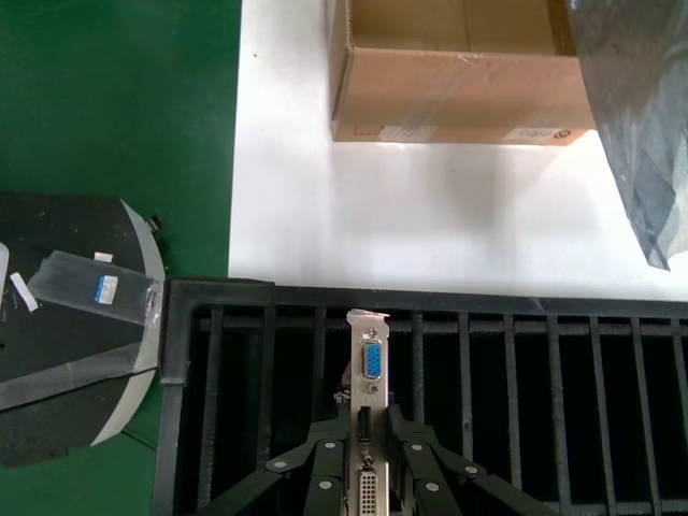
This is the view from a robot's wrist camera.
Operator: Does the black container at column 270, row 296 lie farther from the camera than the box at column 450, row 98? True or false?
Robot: false
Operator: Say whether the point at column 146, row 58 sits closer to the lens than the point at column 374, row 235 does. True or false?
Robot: false
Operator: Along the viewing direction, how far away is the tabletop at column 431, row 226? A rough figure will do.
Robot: ~0.49 metres
